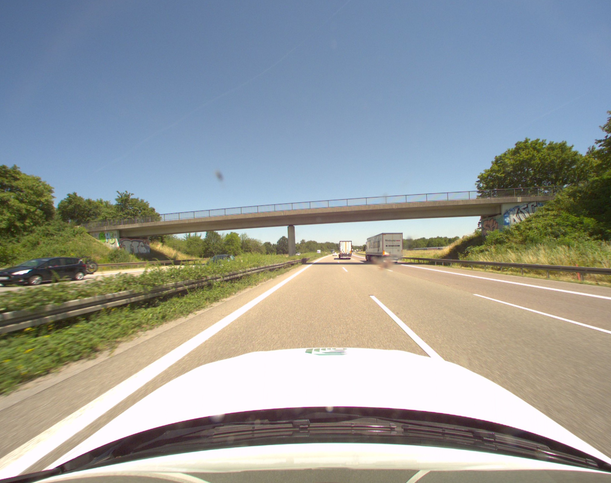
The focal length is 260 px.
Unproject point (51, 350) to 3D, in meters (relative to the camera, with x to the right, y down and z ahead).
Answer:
(-3.56, 1.53, 3.82)

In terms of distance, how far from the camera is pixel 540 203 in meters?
27.1

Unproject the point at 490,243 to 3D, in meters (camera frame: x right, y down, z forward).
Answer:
(19.68, 0.21, 25.89)

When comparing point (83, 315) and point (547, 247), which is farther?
point (547, 247)

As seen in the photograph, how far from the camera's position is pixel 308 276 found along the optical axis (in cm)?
1640

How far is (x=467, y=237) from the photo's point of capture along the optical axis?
36.4 metres

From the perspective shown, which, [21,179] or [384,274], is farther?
[21,179]

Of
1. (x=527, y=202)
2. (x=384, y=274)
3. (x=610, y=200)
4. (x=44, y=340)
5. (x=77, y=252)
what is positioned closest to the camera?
(x=44, y=340)

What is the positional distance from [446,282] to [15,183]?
54873mm

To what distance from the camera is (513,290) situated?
365 inches

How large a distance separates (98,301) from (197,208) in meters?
31.6

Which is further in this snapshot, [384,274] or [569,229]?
[569,229]

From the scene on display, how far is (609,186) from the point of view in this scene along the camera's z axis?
21257 mm

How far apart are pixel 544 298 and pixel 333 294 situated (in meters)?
6.80

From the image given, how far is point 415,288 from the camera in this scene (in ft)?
34.0

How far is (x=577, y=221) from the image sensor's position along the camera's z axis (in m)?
21.4

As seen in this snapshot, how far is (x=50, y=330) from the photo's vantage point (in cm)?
454

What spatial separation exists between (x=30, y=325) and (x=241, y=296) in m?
5.29

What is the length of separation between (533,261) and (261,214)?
2850 cm

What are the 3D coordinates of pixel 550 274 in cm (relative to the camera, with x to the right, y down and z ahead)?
(1617, 215, 1570)

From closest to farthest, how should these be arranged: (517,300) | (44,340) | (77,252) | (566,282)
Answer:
(44,340), (517,300), (566,282), (77,252)

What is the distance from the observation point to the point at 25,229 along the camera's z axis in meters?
36.9

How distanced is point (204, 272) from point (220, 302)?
1677 millimetres
